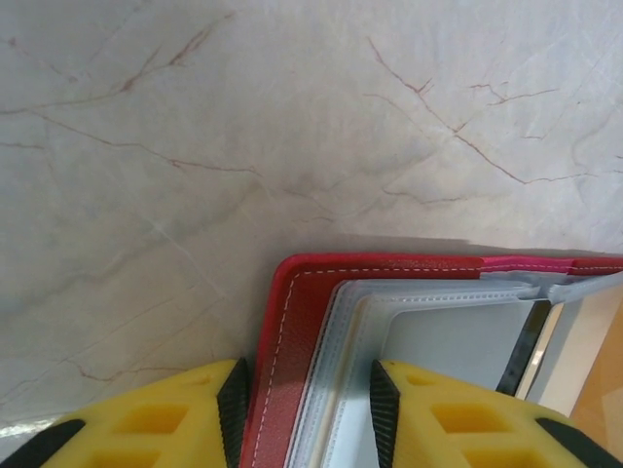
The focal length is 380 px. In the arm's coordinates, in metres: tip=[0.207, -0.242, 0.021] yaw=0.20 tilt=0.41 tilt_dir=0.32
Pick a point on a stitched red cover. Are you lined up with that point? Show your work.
Stitched red cover: at (306, 280)
Going straight down, the gripper lands at: (309, 380)
Error right in the image ≈ 0.000 m
Error up in the image ≈ 0.026 m
Image right, in the arm's axes = (cos(yaw), sin(yaw)) = (cos(0.20), sin(0.20)) = (0.980, 0.199)
Image up, in the arm's axes = (-sin(yaw), cos(yaw)) = (-0.199, 0.980)
Move = error right × image right + error up × image up = 0.000 × (0.980, 0.199) + 0.026 × (-0.199, 0.980) = (-0.005, 0.025) m
New position = tip + move = (0.207, -0.242) + (-0.005, 0.025) = (0.202, -0.217) m
Length of the move = √((-0.005)² + 0.025²) = 0.025 m
Lined up (within 0.02 m)? 0.025 ≥ 0.02, so no
